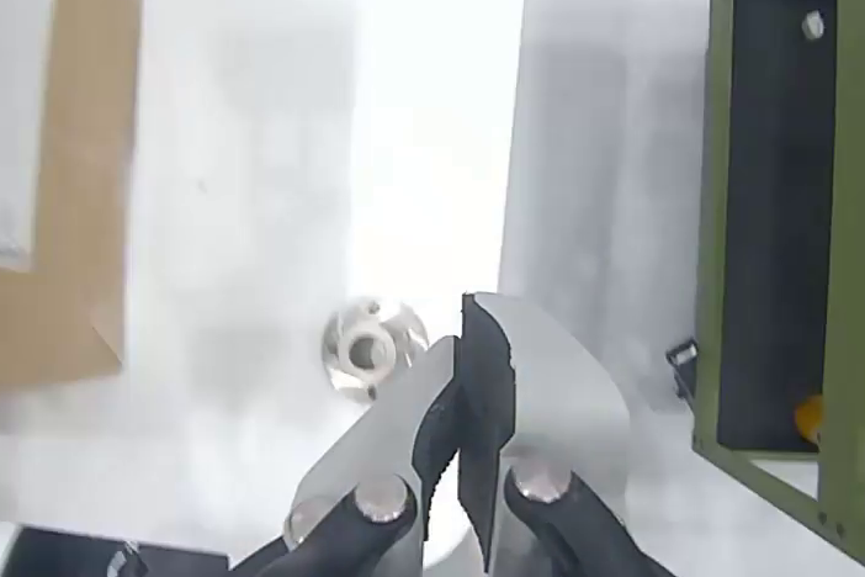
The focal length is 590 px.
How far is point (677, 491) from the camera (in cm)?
95.4
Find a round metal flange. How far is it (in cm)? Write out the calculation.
Pixel: (373, 338)
Endpoints: (329, 378), (408, 307)
Size in the image = √((408 - 329)² + (378 - 307)²) = 106 px
True size ≈ 5.4 cm
Distance from the camera = focal length · true size / size in the image = 590 · 5.4 / 106 = 30.1 cm
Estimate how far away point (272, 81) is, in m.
0.306
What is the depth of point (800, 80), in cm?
75.4
